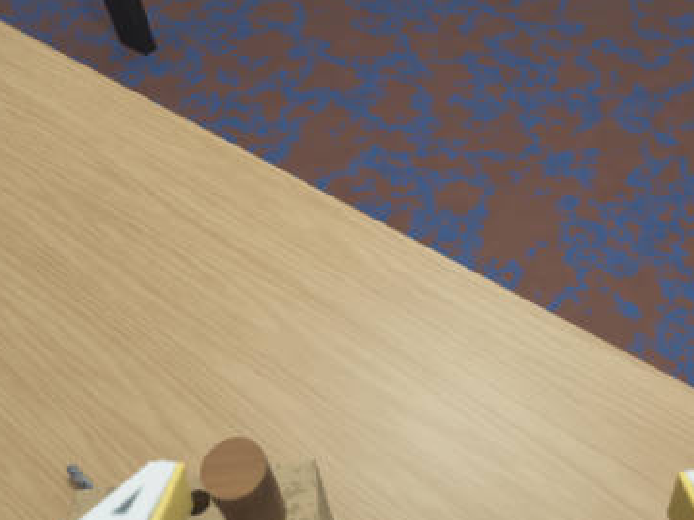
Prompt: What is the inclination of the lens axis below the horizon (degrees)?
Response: Approximately 48 degrees

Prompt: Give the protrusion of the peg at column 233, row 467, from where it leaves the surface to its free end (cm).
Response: Approximately 4.2cm

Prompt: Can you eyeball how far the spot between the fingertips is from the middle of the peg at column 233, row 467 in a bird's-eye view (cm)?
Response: Approximately 7.4cm

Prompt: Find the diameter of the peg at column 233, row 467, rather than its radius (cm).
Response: Approximately 2.1cm

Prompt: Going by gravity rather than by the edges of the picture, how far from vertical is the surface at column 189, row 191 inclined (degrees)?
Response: Approximately 90 degrees

